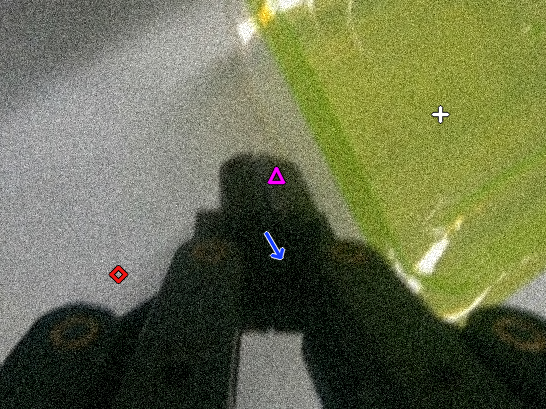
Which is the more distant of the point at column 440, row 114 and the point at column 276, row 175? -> The point at column 440, row 114
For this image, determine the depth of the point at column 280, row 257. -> 0.087 m
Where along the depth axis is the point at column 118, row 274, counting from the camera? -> 0.124 m
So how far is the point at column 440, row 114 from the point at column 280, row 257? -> 0.114 m
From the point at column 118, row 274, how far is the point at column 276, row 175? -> 0.060 m
